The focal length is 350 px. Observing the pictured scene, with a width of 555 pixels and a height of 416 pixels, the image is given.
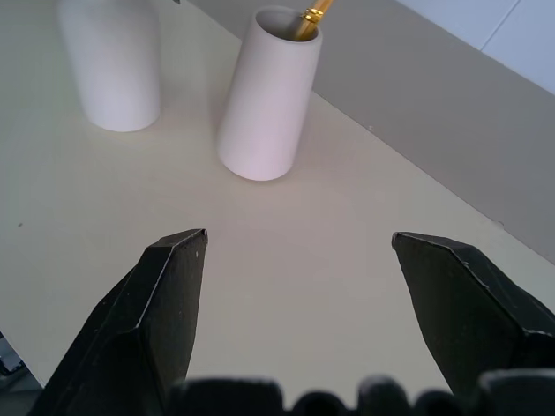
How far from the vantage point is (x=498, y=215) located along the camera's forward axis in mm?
434

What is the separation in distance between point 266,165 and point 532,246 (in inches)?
13.42

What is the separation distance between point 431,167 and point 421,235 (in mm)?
399

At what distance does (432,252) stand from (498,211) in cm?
42.7

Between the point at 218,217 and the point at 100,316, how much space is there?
26.0cm

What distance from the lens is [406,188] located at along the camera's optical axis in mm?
415

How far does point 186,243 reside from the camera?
84 mm

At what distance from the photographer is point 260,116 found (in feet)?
0.948

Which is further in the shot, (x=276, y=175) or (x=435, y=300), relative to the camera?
(x=276, y=175)

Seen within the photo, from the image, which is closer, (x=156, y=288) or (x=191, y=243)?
(x=156, y=288)

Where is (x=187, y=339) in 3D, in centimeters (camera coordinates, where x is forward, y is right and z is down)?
(8.0, -2.1, 3.1)

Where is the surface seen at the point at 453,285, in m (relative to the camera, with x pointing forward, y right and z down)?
(0.075, 0.038, 0.017)

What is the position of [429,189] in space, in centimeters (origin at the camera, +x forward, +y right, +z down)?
(42.6, 18.6, -2.2)

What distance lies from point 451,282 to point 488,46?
742mm

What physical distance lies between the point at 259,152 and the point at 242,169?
0.092ft

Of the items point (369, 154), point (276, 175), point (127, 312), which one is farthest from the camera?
point (369, 154)

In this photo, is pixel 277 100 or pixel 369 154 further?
pixel 369 154

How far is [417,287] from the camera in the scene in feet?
0.297

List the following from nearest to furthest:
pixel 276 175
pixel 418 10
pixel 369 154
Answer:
pixel 276 175 → pixel 369 154 → pixel 418 10

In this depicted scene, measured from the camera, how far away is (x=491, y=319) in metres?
0.065

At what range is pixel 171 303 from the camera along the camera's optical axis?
0.071 m

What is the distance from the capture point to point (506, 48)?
0.630m

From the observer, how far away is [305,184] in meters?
0.372
